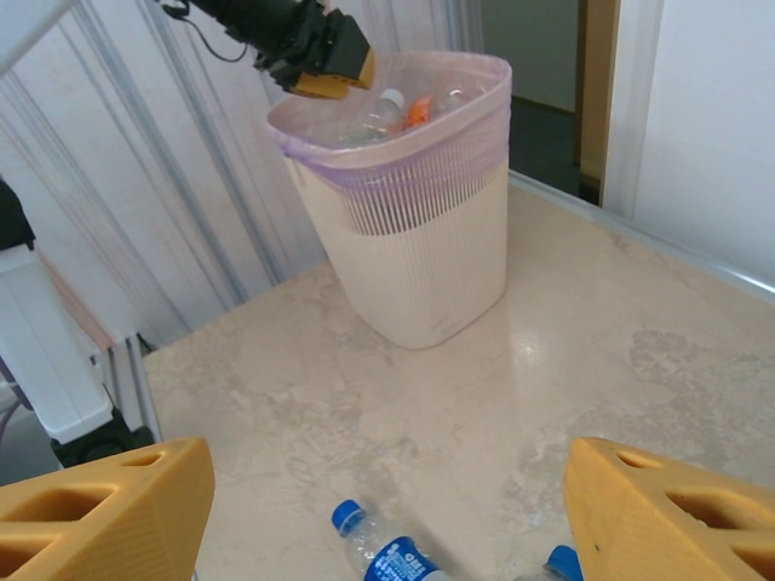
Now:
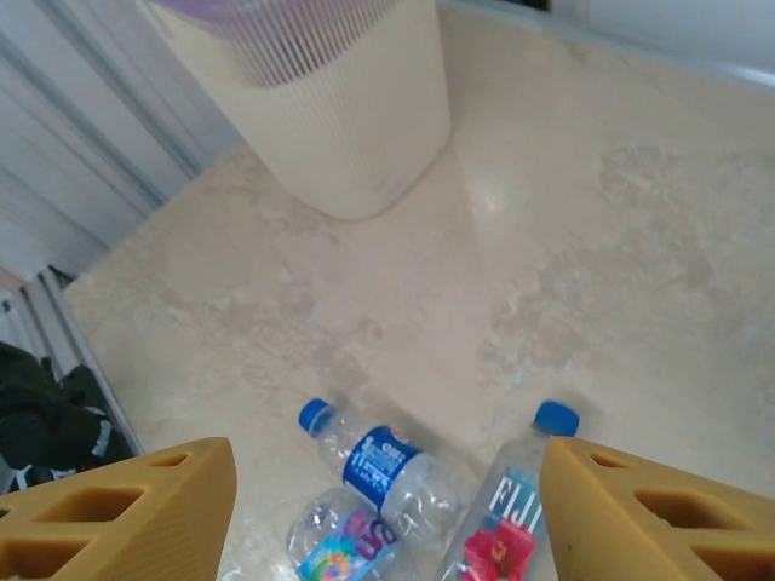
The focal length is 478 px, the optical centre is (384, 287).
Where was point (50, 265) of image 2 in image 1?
[138, 333]
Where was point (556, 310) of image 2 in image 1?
hidden
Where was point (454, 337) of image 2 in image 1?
[483, 470]
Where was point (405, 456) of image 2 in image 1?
[425, 569]
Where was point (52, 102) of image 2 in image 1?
[188, 208]
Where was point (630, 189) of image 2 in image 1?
[656, 368]
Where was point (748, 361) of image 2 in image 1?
hidden
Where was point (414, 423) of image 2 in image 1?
[435, 543]
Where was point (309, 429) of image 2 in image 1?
[340, 527]
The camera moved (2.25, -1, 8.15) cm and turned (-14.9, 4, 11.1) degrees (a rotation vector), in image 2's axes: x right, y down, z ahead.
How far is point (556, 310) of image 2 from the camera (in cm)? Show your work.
Match in image 1: hidden, so can't triangulate
Depth by eye ~ 43.2 cm
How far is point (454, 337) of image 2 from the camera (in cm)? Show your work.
Match in image 1: (483, 470)
Lens distortion: small
Corrected for the turn = (483, 470) rotated by (14.9, -4, -11.1) degrees = (464, 320)
Shift in y = 320 - 337 = -17 px
Pixels from centre = 320 - 287 = 33 px
Depth = (focal length * move down - pixels from centre * move ahead) / shift = (478 * (-1) - 33 * 8.15) / (-17) = (-478 - 268.95) / (-17) = -746.95 / (-17) = 43.9 cm
